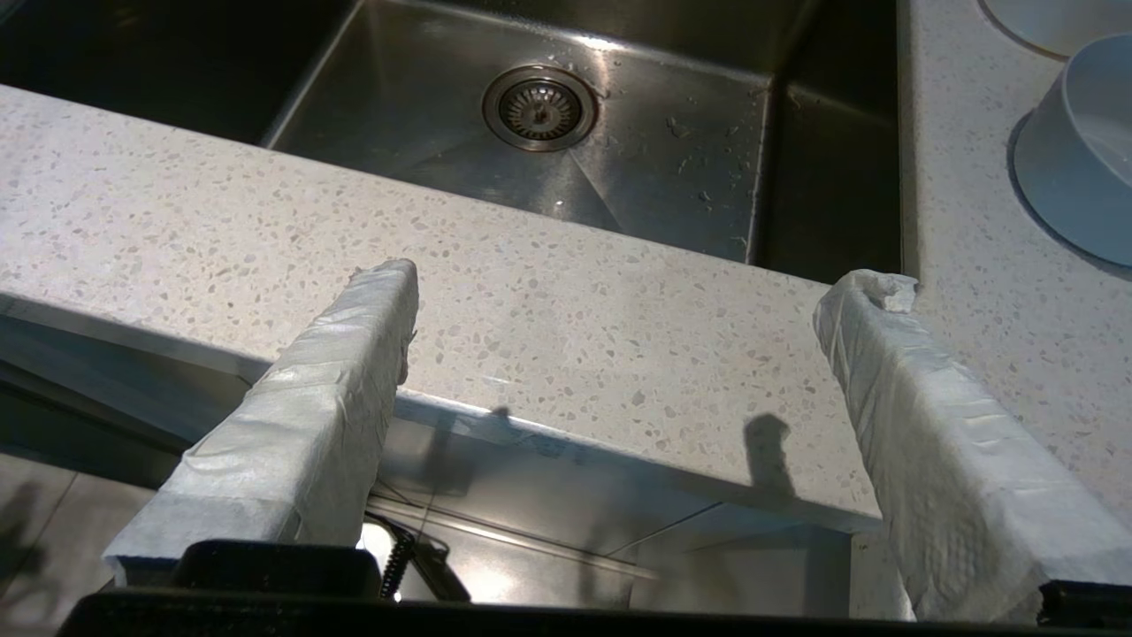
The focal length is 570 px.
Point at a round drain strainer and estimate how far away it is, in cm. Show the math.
Pixel: (540, 107)
Opposite edges: (484, 99), (593, 117)
Apparent size = √((593 - 484)² + (117 - 99)²) = 110 px
Real size ≈ 11.4 cm
Depth = focal length × real size / apparent size = 570 × 11.4 / 110 = 59.1 cm
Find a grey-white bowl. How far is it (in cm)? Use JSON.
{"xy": [1055, 184], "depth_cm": 26.6}
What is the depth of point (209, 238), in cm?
24.5
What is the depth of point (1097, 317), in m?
0.256
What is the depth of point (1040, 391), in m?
0.237
